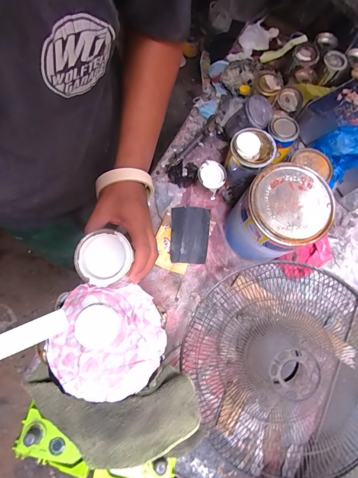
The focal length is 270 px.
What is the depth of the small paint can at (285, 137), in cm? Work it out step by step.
Edge pixels: (280, 115), (280, 162)
True size ≈ 11.5 cm
Size in the image = 162 − 115 = 47 px
Depth = focal length × true size ÷ size in the image = 270 × 11.5 ÷ 47 = 66.1 cm
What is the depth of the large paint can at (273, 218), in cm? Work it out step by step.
Edge pixels: (226, 217), (334, 217)
True size ≈ 23.7 cm
Size in the image = 334 − 226 = 108 px
Depth = focal length × true size ÷ size in the image = 270 × 23.7 ÷ 108 = 59.2 cm
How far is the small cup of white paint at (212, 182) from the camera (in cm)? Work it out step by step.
Edge pixels: (207, 160), (213, 200)
True size ≈ 10.4 cm
Size in the image = √((213 − 207)² + (200 − 160)²) = 40 px
Depth = focal length × true size ÷ size in the image = 270 × 10.4 ÷ 40 = 70.2 cm
